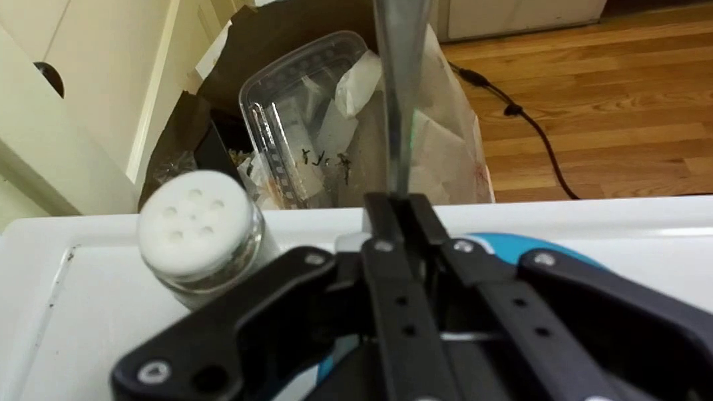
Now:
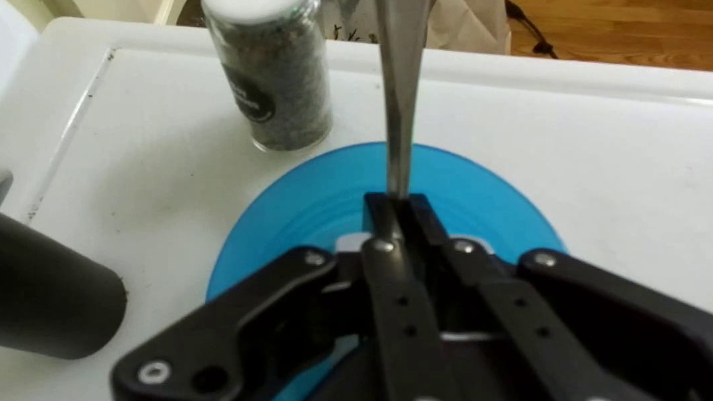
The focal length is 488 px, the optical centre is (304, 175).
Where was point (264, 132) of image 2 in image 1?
hidden
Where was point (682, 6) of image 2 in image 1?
[635, 51]
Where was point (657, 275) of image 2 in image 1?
out of view
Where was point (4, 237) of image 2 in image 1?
out of view
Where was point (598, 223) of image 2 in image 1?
hidden
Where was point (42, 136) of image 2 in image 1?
[1, 362]
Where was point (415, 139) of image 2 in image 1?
hidden
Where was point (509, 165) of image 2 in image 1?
hidden
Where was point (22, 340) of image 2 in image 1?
out of view
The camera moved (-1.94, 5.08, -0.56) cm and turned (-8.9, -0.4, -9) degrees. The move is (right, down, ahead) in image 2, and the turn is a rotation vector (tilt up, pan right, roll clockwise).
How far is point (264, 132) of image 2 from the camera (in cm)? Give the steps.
In image 1: hidden, so can't triangulate
Depth ≈ 22.1 cm
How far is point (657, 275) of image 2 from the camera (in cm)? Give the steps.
In image 1: out of view, so can't triangulate
Depth ≈ 19.4 cm
